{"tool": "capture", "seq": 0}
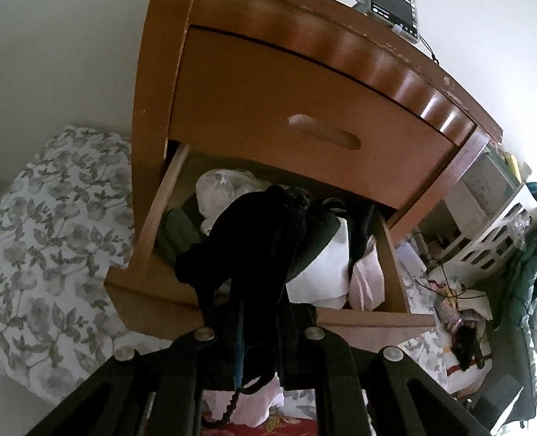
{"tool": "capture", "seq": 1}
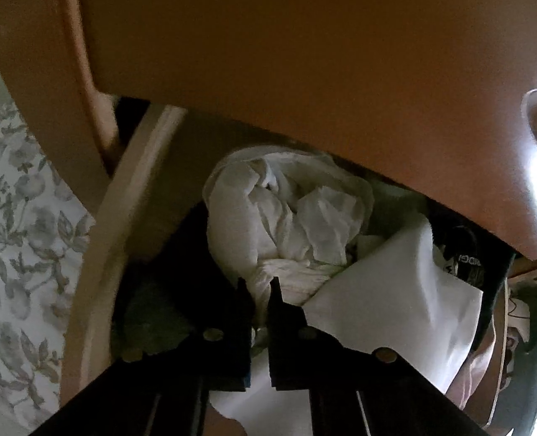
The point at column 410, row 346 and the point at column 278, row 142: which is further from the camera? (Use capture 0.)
the point at column 410, row 346
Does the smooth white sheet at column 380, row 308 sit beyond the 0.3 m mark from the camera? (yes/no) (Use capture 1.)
no
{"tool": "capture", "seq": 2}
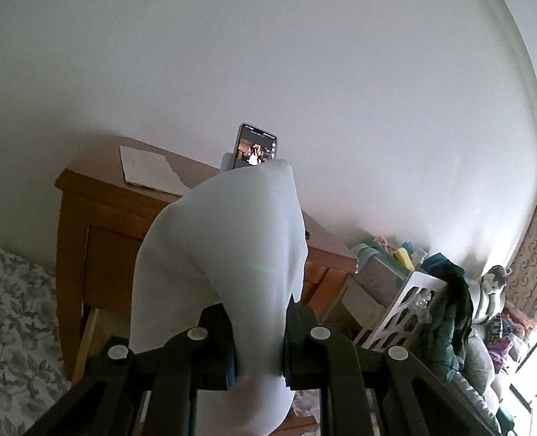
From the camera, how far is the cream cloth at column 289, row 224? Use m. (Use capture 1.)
~0.147 m
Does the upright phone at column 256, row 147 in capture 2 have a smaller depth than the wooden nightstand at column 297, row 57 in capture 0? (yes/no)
no
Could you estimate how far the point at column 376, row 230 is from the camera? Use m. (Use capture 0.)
~0.417 m
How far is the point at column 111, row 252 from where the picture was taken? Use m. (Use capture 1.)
~0.091 m
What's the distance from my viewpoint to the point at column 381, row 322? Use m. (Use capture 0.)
~0.237 m
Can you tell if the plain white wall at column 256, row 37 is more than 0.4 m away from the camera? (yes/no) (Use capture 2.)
yes
